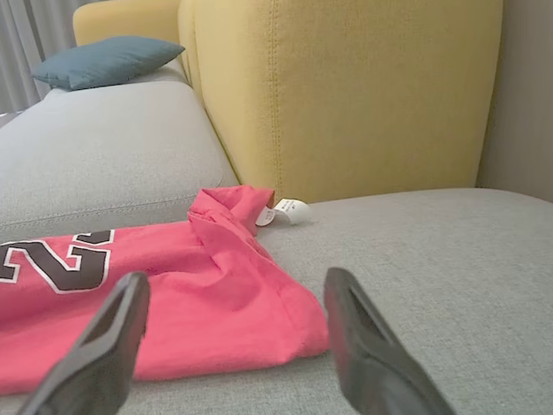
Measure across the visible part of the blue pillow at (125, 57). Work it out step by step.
Real size ≈ 54.9 cm
Opposite edges: (40, 81), (176, 44)
Size in the image = √((176 − 40)² + (81 − 44)²) = 141 px
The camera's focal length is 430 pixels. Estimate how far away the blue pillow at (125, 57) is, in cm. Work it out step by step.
Depth = focal length × real size / size in the image = 430 × 54.9 / 141 = 167.4 cm
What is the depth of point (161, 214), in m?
0.602
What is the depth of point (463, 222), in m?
0.375
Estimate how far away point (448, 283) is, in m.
0.292
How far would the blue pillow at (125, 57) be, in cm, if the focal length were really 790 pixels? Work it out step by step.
Depth = focal length × real size / size in the image = 790 × 54.9 / 141 = 307.6 cm
